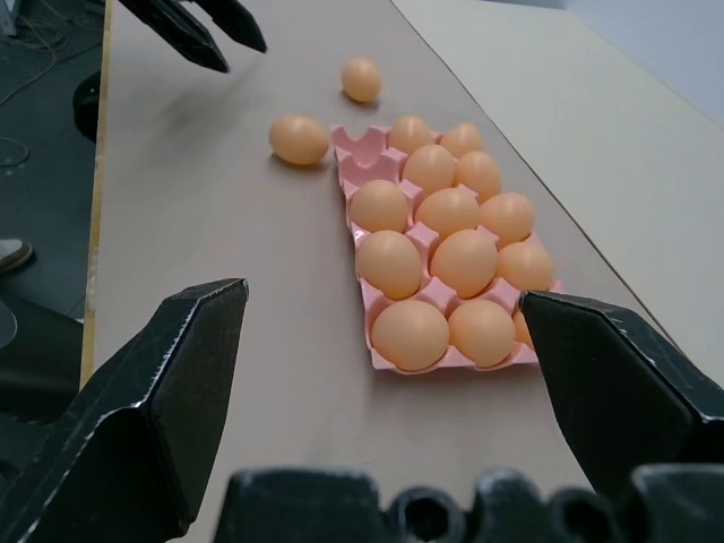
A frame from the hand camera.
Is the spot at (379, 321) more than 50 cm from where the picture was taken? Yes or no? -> no
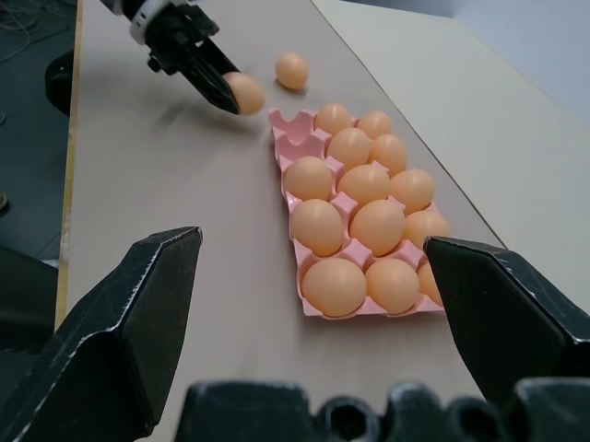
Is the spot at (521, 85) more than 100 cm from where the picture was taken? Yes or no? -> no
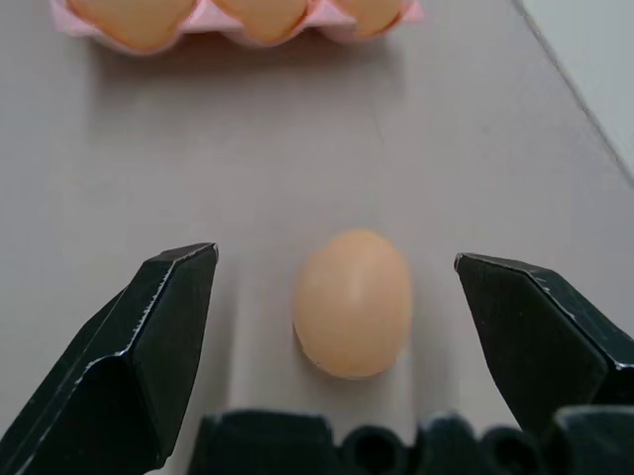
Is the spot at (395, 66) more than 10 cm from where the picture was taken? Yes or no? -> yes
